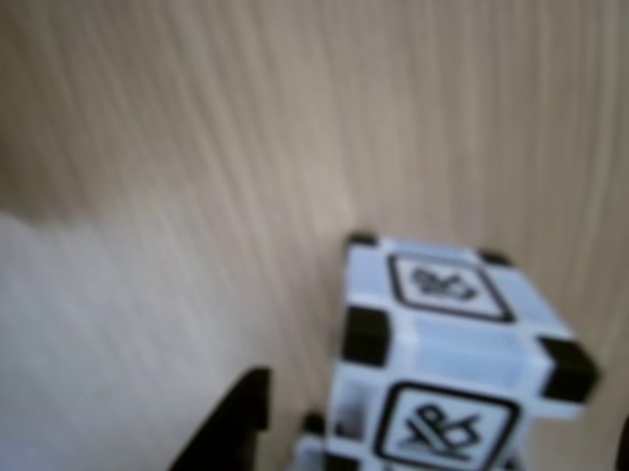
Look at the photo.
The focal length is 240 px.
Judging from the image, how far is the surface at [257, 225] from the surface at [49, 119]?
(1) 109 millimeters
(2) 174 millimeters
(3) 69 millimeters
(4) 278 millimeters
(3)
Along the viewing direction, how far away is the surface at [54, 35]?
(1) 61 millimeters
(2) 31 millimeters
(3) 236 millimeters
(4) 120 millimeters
(1)
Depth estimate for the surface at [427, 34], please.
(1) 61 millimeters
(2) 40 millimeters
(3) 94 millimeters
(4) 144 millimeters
(3)
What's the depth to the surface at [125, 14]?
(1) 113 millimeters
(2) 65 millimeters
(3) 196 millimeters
(2)
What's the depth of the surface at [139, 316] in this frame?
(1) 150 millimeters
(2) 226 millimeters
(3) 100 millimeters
(3)
